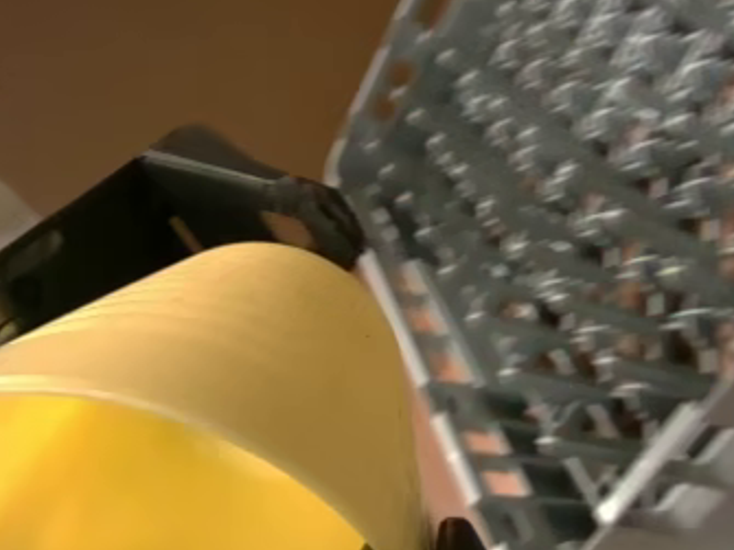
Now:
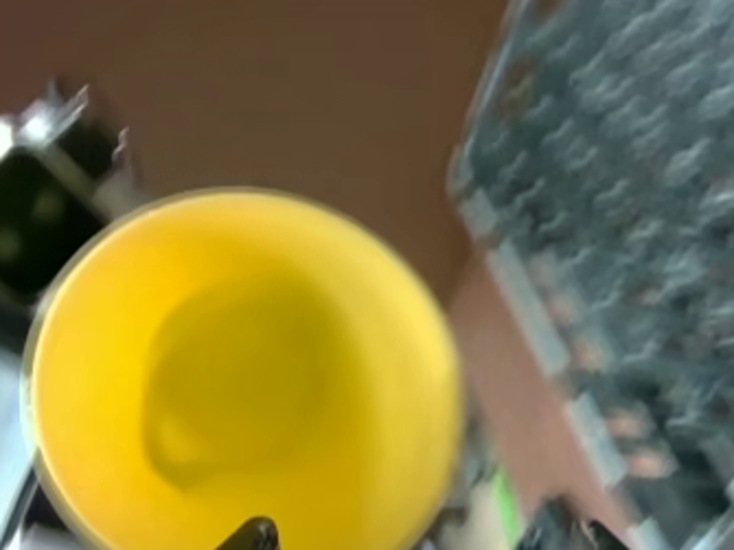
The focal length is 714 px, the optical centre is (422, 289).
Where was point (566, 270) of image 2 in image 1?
[438, 279]
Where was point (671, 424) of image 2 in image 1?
[539, 442]
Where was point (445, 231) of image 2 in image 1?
hidden
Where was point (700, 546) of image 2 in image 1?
out of view
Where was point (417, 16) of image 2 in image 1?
[304, 5]
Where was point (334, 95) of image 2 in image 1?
[211, 79]
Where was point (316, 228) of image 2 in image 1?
moved
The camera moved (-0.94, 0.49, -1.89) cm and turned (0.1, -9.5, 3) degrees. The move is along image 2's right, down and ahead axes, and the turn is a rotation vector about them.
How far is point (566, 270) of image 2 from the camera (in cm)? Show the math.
Same point in image 1: (438, 279)
Lens distortion: small
Without the rotation = (438, 279) rotated by (-0.1, 9.5, -3) degrees = (557, 276)
Disparity in x = 557 - 566 = -9 px, too small to triangulate
Depth by eye ≈ 58.1 cm
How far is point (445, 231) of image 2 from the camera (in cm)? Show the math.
Same point in image 1: hidden, so can't triangulate
Depth by eye ≈ 92.5 cm
